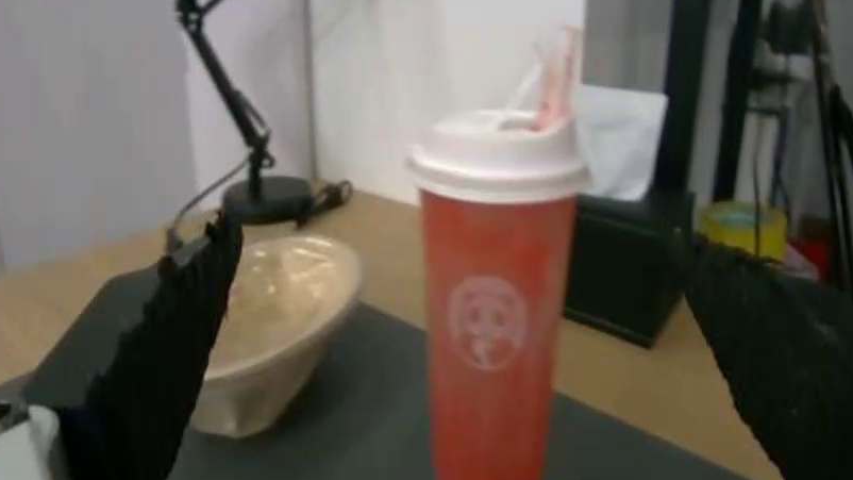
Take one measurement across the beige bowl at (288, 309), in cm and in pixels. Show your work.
Physical size ~ 17.1 cm
Endpoints: (251, 434), (311, 236)
Size in the image = sqrt((311 - 251)**2 + (434 - 236)**2) = 207 px
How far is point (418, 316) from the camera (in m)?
0.56
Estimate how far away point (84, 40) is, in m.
1.02
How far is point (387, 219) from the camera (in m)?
0.80
